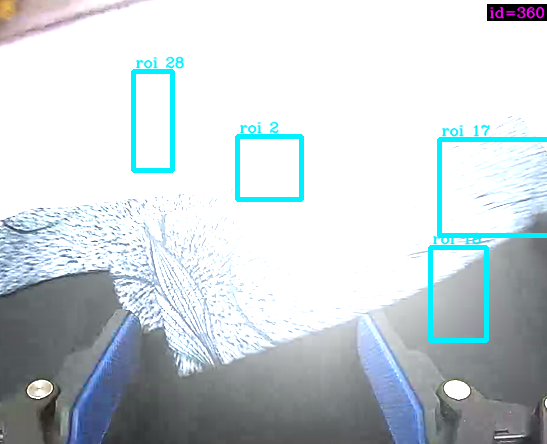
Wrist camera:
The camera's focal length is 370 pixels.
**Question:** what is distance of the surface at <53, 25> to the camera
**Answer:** 22.2 centimeters

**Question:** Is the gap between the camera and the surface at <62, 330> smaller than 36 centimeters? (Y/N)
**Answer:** Y

